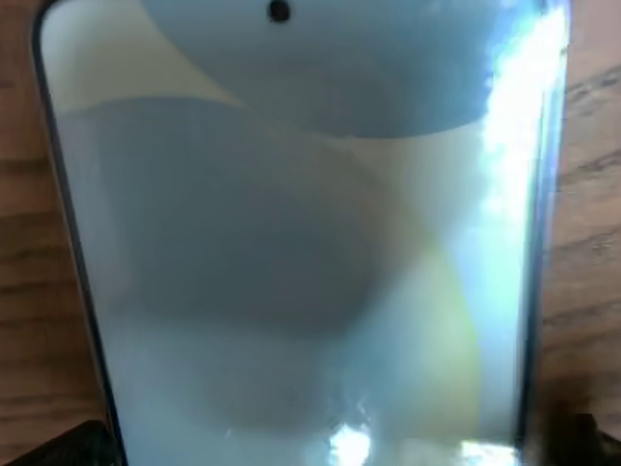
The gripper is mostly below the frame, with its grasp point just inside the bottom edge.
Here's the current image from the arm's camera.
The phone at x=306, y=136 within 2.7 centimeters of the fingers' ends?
No

